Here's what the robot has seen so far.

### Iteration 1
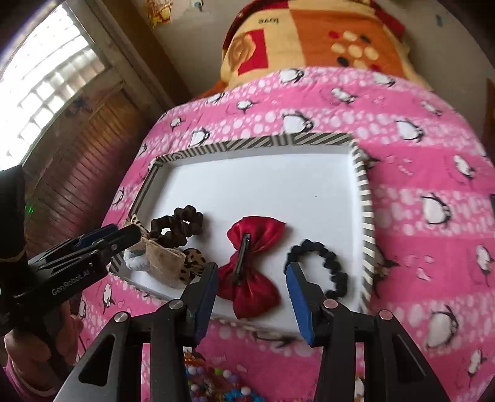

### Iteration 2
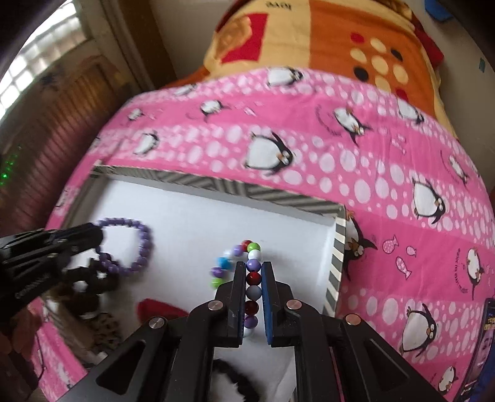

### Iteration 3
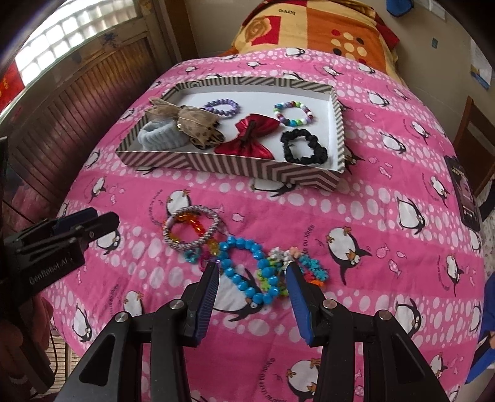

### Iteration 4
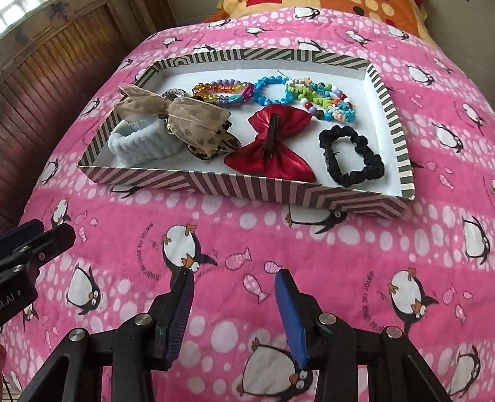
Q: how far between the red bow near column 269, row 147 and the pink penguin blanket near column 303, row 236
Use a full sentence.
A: From the red bow near column 269, row 147 to the pink penguin blanket near column 303, row 236 it is 8.3 cm.
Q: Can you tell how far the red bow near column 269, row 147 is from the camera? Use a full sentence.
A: The red bow near column 269, row 147 lies at roughly 20.2 cm from the camera.
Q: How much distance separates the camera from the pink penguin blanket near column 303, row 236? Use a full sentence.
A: Relative to the camera, the pink penguin blanket near column 303, row 236 sits at a depth of 17.7 cm.
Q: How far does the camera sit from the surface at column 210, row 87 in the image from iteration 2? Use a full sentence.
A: Looking through the camera, the surface at column 210, row 87 in the image from iteration 2 is about 26.6 cm away.
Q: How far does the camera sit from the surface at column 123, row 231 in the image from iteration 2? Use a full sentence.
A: The range from the camera to the surface at column 123, row 231 in the image from iteration 2 is 19.0 cm.
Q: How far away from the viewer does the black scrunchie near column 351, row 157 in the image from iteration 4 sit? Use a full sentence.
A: The camera sees the black scrunchie near column 351, row 157 in the image from iteration 4 at a depth of 20.4 cm.
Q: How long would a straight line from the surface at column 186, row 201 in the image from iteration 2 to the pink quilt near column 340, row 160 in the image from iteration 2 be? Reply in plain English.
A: Straight-line distance, the surface at column 186, row 201 in the image from iteration 2 to the pink quilt near column 340, row 160 in the image from iteration 2: 16.7 cm.
